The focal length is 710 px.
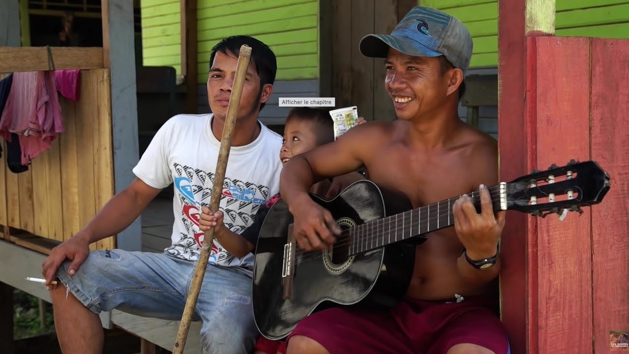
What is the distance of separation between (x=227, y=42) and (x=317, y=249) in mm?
1054

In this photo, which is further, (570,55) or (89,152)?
(89,152)

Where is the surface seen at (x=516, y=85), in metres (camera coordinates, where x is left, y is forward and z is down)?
(-0.59, 2.09, -0.27)

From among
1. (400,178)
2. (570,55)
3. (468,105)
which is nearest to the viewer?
(570,55)

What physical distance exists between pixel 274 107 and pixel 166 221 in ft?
7.42

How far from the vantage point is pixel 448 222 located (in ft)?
6.54

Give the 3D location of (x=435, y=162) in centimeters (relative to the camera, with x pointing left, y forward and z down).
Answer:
(-40, 238, -5)

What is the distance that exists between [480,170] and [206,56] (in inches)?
264

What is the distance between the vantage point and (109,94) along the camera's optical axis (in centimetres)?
381

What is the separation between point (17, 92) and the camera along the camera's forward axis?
14.4 feet

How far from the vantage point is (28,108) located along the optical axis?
166 inches

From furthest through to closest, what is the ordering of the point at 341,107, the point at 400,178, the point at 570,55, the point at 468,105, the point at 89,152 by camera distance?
the point at 341,107 > the point at 468,105 > the point at 89,152 > the point at 400,178 > the point at 570,55

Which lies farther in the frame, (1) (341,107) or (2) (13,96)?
(1) (341,107)

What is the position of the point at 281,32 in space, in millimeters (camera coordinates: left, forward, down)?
(348, 7449, -1519)

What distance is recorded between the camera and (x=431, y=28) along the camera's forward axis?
2332 mm

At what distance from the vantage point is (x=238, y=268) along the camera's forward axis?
2980 millimetres

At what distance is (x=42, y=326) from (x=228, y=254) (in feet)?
22.1

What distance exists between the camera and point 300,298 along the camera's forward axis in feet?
8.34

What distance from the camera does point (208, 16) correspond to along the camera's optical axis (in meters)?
8.60

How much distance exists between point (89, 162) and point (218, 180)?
1866mm

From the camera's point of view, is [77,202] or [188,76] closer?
[77,202]

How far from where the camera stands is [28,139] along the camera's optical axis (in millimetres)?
4324

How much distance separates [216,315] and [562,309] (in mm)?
1260
